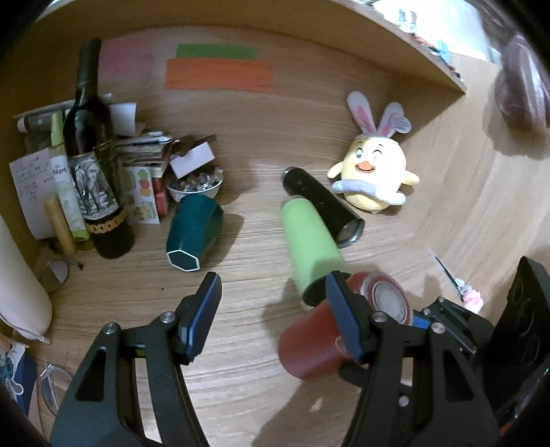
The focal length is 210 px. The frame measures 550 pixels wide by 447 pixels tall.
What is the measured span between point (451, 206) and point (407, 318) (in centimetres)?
37.1

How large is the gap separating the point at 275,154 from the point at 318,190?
14.1 centimetres

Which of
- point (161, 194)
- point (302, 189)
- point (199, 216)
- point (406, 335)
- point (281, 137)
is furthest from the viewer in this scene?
point (281, 137)

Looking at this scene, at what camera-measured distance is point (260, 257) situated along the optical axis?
306 millimetres

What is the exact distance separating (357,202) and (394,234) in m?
0.110

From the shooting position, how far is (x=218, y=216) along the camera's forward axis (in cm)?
28.8

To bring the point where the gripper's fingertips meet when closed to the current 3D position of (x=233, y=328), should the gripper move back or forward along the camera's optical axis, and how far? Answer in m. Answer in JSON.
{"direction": "forward", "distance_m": 0.078}

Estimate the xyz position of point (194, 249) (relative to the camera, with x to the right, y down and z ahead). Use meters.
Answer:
(-0.095, 0.031, 0.234)

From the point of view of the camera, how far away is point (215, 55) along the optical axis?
0.280m

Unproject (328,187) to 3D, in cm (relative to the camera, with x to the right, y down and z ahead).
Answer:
(14.3, -9.6, 54.8)

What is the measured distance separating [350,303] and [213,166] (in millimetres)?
357

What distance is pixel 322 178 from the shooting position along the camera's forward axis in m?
0.536

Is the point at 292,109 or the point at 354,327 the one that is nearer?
the point at 354,327

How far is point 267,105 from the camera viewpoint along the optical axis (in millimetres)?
376

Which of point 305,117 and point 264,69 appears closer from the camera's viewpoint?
point 264,69

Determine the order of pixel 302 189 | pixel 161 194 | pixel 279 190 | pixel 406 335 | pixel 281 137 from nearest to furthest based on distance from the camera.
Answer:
pixel 406 335
pixel 161 194
pixel 302 189
pixel 281 137
pixel 279 190

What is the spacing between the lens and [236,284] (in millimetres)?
259

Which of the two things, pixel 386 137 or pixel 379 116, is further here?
pixel 379 116

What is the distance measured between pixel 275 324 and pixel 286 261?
0.106 metres

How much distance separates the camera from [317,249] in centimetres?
25.3

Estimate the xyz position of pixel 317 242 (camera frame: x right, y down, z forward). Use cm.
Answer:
(5.3, 2.5, 26.1)

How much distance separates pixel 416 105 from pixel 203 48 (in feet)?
1.555

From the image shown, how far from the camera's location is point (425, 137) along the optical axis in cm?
36.1

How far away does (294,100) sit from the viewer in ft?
1.267

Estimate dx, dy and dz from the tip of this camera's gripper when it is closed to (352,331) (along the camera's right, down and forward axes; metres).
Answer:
(0.032, 0.009, -0.058)

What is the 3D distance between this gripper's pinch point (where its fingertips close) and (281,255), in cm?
18.7

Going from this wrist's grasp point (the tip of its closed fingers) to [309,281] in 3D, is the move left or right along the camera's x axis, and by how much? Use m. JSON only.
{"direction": "right", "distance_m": 0.038}
